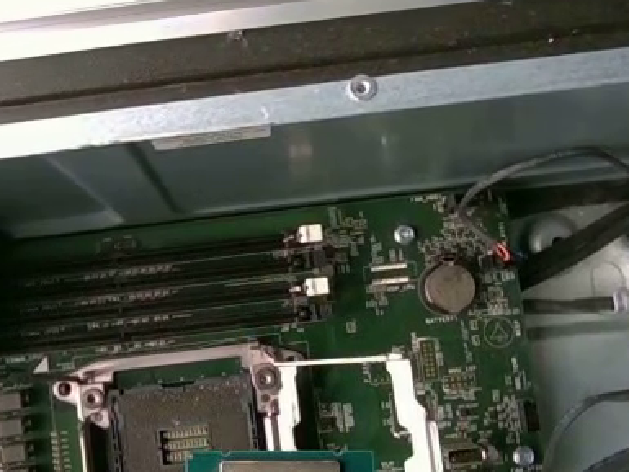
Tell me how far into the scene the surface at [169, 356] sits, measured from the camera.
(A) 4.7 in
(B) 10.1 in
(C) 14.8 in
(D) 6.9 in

(B)

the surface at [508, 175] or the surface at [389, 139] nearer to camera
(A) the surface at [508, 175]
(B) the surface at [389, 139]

(B)

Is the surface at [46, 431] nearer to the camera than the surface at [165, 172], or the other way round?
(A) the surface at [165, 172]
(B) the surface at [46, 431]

(A)

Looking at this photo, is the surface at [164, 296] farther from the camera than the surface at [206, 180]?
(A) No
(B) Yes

(B)

